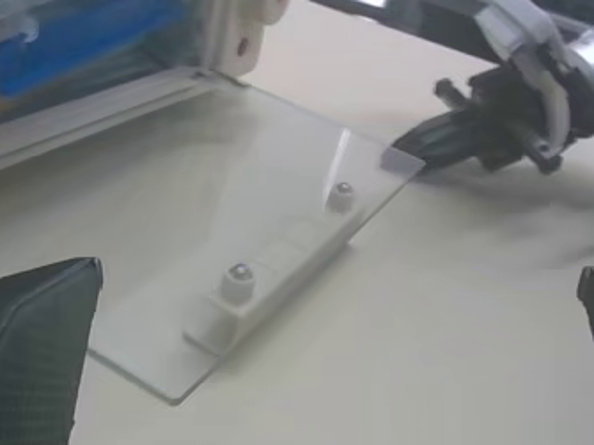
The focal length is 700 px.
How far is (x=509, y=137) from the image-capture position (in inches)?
17.12

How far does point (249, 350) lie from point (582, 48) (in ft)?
0.97

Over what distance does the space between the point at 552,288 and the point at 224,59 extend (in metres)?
0.22

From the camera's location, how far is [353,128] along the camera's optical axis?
0.44 m

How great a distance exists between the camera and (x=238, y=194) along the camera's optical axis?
34.5 centimetres

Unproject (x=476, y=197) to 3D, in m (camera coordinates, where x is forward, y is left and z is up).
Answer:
(0.404, -0.103, 0.014)

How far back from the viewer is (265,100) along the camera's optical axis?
44.8cm

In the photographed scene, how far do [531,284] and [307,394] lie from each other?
151mm

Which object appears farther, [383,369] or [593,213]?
[593,213]

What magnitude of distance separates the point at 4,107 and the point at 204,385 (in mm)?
152

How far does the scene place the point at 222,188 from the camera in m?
0.35

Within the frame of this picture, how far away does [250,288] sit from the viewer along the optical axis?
0.867 feet

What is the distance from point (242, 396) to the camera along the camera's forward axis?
9.24 inches

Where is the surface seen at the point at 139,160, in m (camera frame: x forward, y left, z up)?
(0.350, 0.079, 0.031)

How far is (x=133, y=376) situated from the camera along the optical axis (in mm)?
232

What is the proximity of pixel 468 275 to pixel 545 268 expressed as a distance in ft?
0.16

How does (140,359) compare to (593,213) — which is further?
(593,213)

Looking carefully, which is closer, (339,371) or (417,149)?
(339,371)

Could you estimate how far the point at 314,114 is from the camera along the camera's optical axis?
0.45 meters

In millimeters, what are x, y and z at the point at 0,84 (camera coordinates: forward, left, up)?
(282, 119, 56)

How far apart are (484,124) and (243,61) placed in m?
0.15
